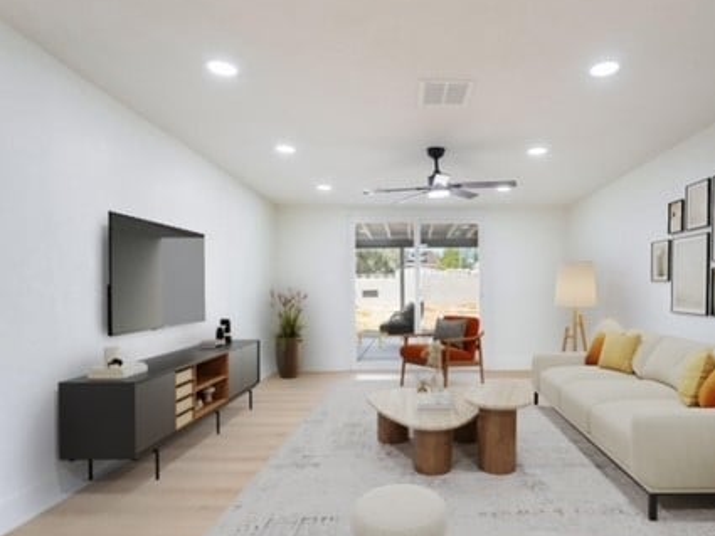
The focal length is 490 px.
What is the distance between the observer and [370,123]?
12.6 ft

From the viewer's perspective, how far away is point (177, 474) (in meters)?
3.41

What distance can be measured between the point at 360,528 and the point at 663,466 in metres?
1.69

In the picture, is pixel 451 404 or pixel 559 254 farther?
pixel 559 254

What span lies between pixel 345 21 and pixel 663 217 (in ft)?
11.9

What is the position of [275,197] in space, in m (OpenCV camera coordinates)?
(-1.10, -0.97, 7.05)

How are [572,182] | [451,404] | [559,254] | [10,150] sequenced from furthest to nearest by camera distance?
[559,254]
[572,182]
[451,404]
[10,150]

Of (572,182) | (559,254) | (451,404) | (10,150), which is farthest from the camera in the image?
(559,254)

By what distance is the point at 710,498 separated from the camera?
2550 millimetres

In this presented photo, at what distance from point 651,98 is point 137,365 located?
12.6ft

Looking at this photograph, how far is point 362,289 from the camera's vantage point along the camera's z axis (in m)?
7.59

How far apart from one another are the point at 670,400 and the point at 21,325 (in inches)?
157

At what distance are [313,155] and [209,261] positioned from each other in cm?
154

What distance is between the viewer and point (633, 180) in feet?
16.5

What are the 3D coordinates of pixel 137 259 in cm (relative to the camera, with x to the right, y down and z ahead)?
(-159, -5, 383)

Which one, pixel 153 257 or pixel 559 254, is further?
pixel 559 254

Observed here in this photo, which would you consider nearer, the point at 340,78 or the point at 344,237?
the point at 340,78

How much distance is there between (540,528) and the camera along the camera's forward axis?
2.35 m

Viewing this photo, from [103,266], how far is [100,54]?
1.33 metres

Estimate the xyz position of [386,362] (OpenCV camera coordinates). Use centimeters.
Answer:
(48, 148, 753)

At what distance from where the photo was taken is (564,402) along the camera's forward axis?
3823 millimetres

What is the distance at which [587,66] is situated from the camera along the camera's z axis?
8.93ft

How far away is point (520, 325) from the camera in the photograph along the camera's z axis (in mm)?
7238
